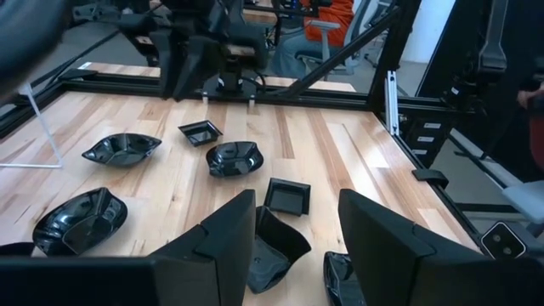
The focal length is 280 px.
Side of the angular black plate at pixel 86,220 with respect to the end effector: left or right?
To center on the angular black plate at pixel 86,220, the arm must translate left.
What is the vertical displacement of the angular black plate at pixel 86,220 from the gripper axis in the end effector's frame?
On the wrist cam picture, the angular black plate at pixel 86,220 is away from where the fingers aim, vertically, by 4.7 inches down.
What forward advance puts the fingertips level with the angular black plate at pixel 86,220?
The along-axis distance from the fingertips to the angular black plate at pixel 86,220 works out to 6.6 inches.
